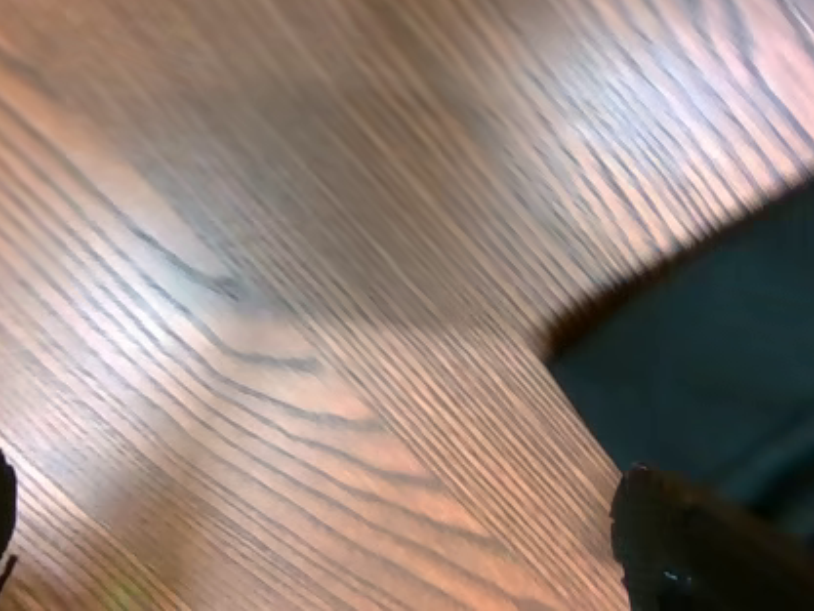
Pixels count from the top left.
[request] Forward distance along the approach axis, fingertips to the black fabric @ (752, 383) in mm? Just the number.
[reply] 85
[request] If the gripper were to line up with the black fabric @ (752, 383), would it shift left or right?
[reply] right
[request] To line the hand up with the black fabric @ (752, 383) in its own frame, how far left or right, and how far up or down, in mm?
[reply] right 133, then down 46
